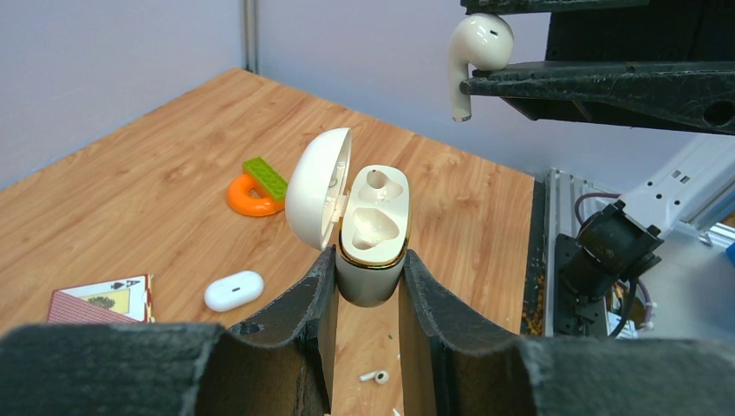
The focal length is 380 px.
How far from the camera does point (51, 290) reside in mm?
414

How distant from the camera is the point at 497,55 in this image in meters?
0.103

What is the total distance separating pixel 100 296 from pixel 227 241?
6.02 inches

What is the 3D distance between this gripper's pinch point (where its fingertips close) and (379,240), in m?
0.035

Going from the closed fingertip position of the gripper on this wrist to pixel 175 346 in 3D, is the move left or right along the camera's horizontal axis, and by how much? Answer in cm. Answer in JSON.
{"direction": "left", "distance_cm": 1.6}

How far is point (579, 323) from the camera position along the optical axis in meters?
0.507

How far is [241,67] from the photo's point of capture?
2.894ft

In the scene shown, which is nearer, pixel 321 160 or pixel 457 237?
pixel 321 160

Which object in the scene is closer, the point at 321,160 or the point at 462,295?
the point at 321,160

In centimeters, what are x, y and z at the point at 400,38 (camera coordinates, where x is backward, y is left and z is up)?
(-74.1, -5.1, 34.3)

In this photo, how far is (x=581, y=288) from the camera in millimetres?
534

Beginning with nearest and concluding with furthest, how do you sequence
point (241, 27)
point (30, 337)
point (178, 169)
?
point (30, 337), point (178, 169), point (241, 27)

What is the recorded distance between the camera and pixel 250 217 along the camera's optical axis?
54.5 cm

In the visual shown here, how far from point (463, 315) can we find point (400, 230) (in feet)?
0.129

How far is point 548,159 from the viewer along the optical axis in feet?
2.581

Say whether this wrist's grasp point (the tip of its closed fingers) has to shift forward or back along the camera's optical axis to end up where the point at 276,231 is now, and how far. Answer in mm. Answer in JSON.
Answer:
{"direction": "forward", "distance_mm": 385}

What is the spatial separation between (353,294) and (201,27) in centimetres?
78.6

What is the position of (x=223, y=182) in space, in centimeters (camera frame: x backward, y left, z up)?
(-58.5, 23.6, 4.5)

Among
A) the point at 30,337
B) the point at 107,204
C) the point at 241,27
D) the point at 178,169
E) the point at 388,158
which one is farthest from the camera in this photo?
the point at 241,27

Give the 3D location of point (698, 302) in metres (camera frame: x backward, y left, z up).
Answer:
(-0.592, -0.517, -0.146)

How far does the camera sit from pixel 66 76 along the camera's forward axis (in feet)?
1.720

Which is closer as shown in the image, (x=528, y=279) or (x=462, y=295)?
(x=462, y=295)

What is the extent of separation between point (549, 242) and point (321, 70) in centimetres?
59.6

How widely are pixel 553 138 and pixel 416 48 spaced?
33.0cm

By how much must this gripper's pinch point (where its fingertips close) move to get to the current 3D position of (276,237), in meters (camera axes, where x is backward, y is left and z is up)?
(-0.378, 0.137, -0.020)

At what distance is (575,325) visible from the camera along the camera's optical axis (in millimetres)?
502

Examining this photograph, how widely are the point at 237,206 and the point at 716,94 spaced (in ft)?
1.729
